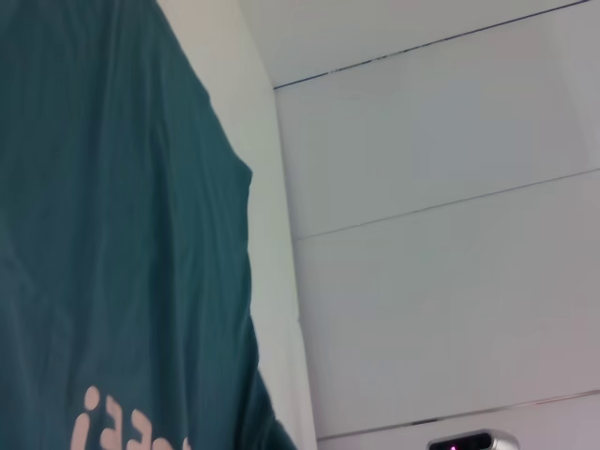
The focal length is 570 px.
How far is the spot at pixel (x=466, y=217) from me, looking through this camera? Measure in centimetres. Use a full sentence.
The camera is separated from the spot at pixel (x=466, y=217) by 105.2 cm.
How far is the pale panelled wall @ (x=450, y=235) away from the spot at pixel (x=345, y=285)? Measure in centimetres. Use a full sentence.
Measured in 3D, the distance from the pale panelled wall @ (x=450, y=235) to the spot at pixel (x=345, y=285) is 21.2 cm.
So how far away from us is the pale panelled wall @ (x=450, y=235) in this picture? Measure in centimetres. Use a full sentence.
The pale panelled wall @ (x=450, y=235) appears at a camera distance of 104.4 cm.
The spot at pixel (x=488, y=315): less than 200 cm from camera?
Yes
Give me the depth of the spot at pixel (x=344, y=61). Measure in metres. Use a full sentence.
From the viewpoint of this photo, the spot at pixel (x=344, y=61) is 1.252 m away.
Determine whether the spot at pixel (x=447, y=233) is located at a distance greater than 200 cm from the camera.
No
